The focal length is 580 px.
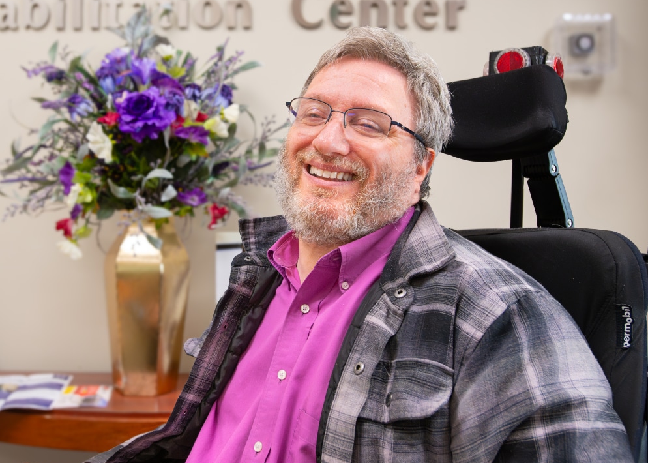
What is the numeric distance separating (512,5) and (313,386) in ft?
4.97

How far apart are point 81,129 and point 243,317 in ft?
2.88

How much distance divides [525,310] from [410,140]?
421mm

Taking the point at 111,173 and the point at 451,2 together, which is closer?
the point at 111,173

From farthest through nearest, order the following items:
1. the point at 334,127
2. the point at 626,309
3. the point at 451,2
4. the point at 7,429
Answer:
the point at 451,2
the point at 7,429
the point at 334,127
the point at 626,309

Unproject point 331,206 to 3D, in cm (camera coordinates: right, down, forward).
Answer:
(1, -5, 110)

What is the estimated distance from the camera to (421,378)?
2.79 ft

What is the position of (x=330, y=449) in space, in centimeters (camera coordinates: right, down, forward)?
(1, 32, 85)

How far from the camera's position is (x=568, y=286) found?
96 centimetres

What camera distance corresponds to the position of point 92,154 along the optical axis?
5.20 ft

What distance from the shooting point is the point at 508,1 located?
1.93m

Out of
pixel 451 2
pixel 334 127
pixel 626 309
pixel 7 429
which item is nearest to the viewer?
pixel 626 309

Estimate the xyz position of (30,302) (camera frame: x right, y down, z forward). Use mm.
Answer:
(-1003, 242, 1955)

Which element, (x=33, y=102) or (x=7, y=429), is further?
(x=33, y=102)

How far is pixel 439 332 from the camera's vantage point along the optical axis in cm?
88

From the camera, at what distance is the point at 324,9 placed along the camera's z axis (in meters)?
1.94

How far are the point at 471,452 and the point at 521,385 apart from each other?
0.37 ft

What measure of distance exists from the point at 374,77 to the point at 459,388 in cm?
59

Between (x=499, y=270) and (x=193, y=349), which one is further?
(x=193, y=349)

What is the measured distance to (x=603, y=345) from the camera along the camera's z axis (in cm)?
90

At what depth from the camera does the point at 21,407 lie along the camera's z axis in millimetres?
1542

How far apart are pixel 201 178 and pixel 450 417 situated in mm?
1101

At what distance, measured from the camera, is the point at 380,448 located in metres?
0.84
